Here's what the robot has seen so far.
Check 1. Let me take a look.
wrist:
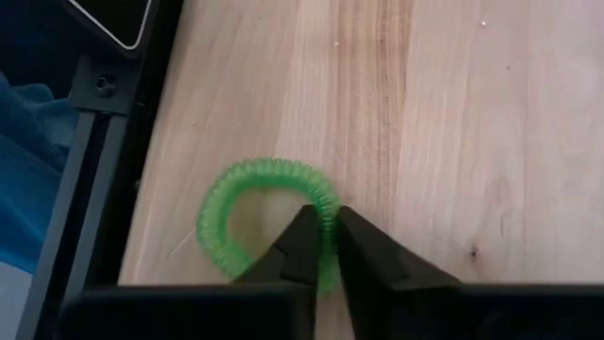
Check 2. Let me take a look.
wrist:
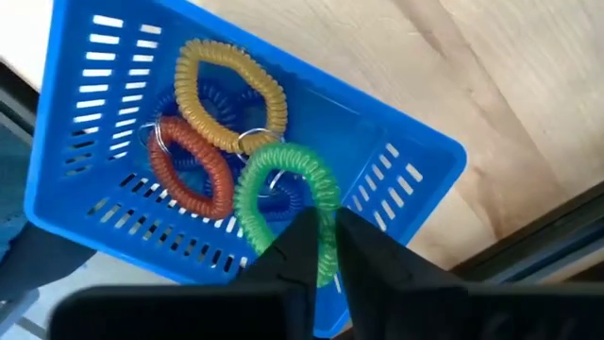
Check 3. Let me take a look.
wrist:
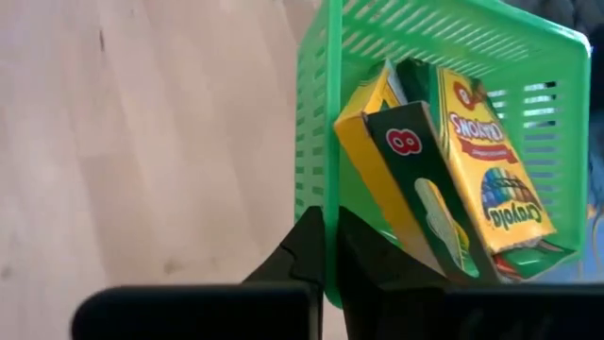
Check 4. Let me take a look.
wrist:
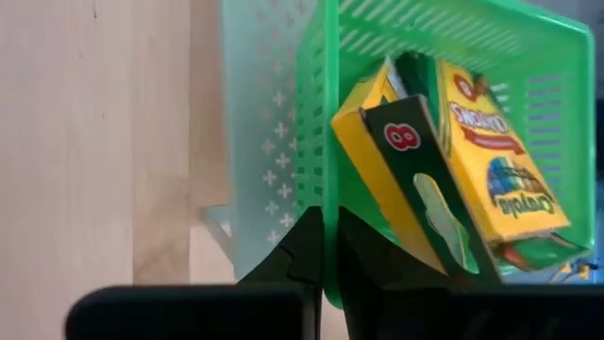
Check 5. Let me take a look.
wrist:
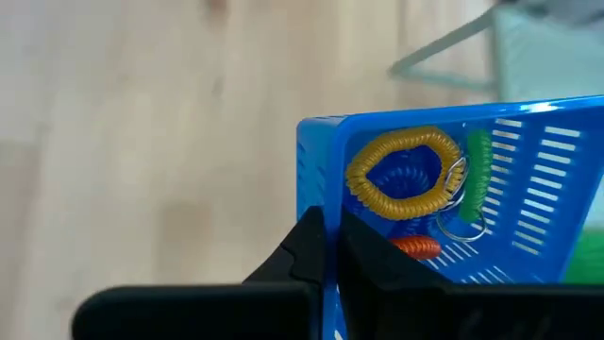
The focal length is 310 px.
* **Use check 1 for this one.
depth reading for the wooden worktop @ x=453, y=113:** 10.4 centimeters
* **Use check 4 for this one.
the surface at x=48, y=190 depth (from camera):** 24.1 centimeters
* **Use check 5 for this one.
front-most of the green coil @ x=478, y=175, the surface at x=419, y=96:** the green coil @ x=478, y=175
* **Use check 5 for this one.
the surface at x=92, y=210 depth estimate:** 26.7 centimeters
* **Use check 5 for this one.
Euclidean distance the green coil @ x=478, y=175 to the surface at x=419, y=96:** 29.3 centimeters
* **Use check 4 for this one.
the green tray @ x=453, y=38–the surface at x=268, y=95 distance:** 10.1 centimeters
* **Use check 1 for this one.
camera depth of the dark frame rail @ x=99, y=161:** 10.2 centimeters
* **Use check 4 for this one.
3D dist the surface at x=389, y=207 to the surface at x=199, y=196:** 22.4 centimeters
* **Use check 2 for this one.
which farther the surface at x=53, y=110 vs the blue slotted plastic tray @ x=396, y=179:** the blue slotted plastic tray @ x=396, y=179
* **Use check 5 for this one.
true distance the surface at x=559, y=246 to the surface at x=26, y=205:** 37.4 centimeters
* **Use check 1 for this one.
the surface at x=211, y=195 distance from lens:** 9.7 centimeters
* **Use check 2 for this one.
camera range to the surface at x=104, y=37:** 12.6 centimeters
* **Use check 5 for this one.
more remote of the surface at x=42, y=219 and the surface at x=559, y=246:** the surface at x=42, y=219
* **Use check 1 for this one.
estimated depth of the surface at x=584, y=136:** 10.2 centimeters
